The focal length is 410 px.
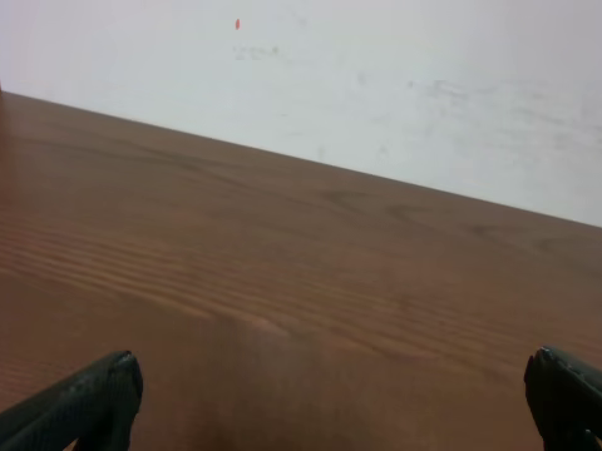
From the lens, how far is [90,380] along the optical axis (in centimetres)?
8.0

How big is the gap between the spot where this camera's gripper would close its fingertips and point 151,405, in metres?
0.207

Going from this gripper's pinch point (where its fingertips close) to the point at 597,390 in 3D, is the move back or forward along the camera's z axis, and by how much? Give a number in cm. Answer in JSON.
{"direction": "back", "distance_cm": 2.7}

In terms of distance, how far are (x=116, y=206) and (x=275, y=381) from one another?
0.263 m

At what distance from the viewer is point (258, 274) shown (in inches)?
14.81

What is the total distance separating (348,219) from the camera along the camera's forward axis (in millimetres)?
483

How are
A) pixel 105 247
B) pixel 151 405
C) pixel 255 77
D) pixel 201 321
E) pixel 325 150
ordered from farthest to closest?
pixel 325 150, pixel 255 77, pixel 105 247, pixel 201 321, pixel 151 405

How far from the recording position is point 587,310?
40.5 centimetres

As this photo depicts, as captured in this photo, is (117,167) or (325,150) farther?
(325,150)

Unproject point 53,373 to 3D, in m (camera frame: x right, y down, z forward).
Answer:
(-0.155, 0.094, 0.268)

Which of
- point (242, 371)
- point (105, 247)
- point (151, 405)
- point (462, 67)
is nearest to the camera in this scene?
point (151, 405)

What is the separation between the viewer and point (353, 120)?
0.559 m

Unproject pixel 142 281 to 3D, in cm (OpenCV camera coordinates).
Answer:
(-13.1, 4.6, 34.9)

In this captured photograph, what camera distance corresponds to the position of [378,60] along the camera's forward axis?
514mm

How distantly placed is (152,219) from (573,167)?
0.551 meters

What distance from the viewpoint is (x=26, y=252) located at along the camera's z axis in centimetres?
35.9

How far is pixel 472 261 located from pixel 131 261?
35.3cm

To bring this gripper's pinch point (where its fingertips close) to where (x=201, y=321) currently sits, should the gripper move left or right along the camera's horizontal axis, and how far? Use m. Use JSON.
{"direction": "left", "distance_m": 0.083}

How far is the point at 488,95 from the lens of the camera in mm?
513

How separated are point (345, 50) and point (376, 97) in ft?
0.234

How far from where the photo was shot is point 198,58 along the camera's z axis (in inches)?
21.61

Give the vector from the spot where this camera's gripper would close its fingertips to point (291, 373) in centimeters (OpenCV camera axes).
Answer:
(-1.3, 7.2, 19.6)

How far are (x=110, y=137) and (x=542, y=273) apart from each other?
1.892ft

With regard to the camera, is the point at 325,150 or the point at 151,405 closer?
the point at 151,405

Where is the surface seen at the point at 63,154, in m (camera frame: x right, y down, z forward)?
(-0.283, -0.085, 0.510)

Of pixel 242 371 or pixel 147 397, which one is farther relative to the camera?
pixel 242 371

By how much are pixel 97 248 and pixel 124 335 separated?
0.358ft
